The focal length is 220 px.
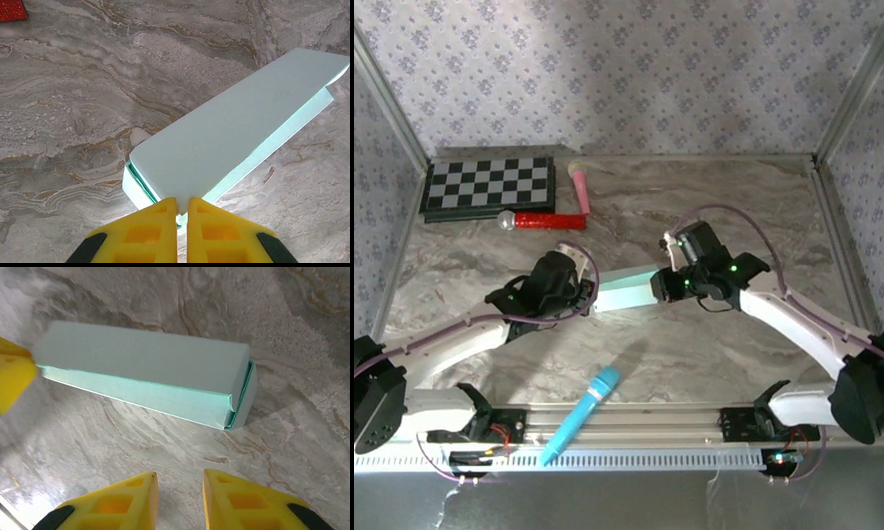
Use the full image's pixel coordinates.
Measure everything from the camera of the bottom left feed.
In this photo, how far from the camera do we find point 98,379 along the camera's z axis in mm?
142

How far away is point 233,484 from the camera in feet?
0.250

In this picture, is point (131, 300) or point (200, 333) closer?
point (200, 333)

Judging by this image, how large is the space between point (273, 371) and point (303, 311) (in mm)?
62

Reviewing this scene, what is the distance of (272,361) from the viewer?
0.688 feet

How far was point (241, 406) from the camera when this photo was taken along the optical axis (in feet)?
0.435

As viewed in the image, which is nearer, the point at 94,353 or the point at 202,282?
the point at 94,353

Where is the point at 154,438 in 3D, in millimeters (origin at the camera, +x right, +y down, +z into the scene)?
(-23, 45, 247)

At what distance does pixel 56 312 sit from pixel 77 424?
167 mm

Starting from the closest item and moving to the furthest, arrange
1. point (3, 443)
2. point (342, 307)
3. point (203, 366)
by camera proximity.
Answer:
point (203, 366)
point (342, 307)
point (3, 443)

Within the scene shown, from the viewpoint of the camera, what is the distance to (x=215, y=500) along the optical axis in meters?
0.068

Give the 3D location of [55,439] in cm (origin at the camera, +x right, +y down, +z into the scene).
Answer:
(-16.0, 5.5, 29.8)

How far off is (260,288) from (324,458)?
170mm

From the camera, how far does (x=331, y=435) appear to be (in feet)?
0.614

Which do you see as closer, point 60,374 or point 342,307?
point 60,374

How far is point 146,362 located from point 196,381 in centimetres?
3.4

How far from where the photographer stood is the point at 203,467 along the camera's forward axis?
224 mm

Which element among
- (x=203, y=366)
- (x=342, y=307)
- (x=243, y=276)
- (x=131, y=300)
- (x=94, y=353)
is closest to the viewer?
(x=203, y=366)

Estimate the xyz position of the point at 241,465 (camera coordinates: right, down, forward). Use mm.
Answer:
(64, 64, 211)

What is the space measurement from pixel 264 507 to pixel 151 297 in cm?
25.6

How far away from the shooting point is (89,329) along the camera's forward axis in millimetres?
158

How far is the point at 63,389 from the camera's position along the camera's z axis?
0.987 ft

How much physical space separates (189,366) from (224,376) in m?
0.020
